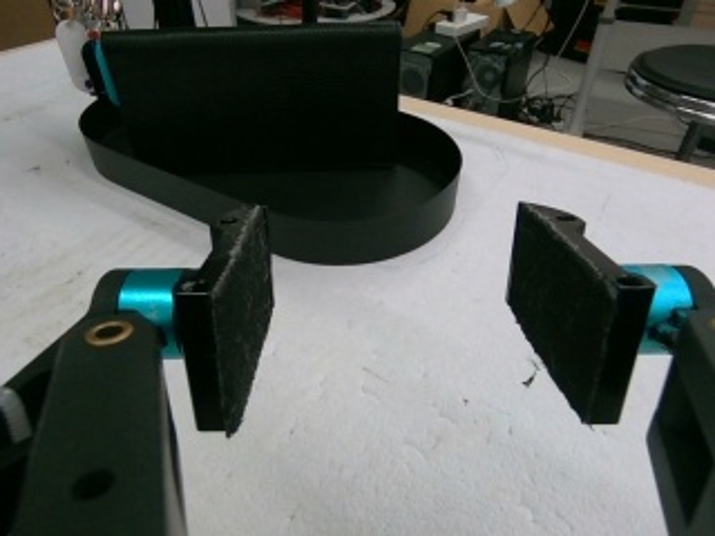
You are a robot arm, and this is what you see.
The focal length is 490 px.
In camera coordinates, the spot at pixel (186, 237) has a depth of 292 millimetres.
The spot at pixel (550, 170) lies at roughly 355 millimetres from the camera.
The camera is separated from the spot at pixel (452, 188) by 286 millimetres.
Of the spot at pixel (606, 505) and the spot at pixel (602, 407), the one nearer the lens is the spot at pixel (602, 407).
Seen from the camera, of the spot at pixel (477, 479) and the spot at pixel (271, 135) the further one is the spot at pixel (271, 135).
